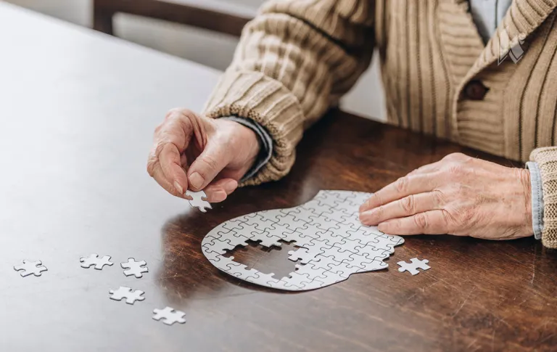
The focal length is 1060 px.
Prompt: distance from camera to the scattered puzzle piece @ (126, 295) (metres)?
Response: 0.985 m

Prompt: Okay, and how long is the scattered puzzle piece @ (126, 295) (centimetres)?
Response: 3.4 cm

